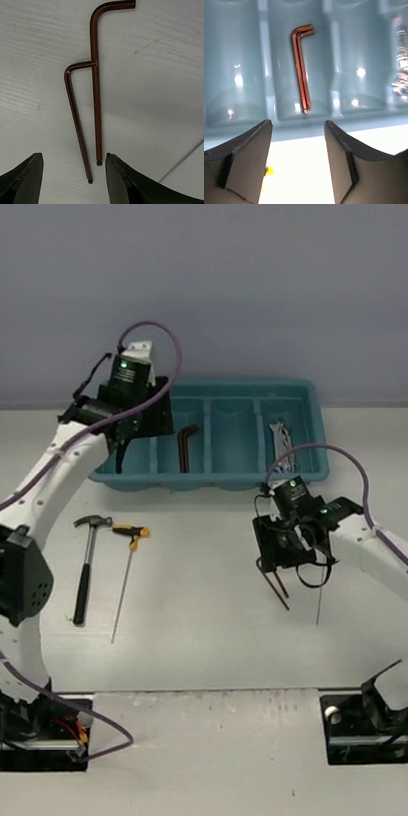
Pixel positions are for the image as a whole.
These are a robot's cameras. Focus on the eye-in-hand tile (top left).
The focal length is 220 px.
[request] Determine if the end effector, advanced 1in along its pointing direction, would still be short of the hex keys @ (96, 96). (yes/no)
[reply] yes
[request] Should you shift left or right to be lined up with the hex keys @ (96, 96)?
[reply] Pretty sure it's right.
